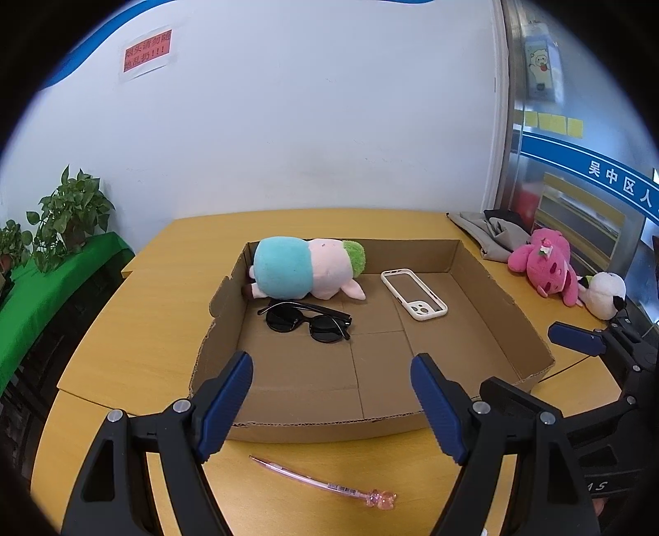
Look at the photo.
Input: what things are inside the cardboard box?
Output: a plush toy, black sunglasses and a white phone case
Input: By how much does the camera's distance to the pink plush toy at (544, 262) exceed its distance to the pink bear-shaped cap at (384, 499) (centimeters)? A rough figure will do.
Output: 27 centimetres
Input: What's the distance from my viewpoint to point (356, 461) (centimeters)? A rough figure will do.
Output: 23 centimetres
Input: Which one's nearer, the yellow wooden table at (124, 322) or point (382, 424)?
Output: point (382, 424)
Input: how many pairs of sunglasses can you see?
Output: just one pair
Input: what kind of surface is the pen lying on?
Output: it's lying on a yellow wooden table.
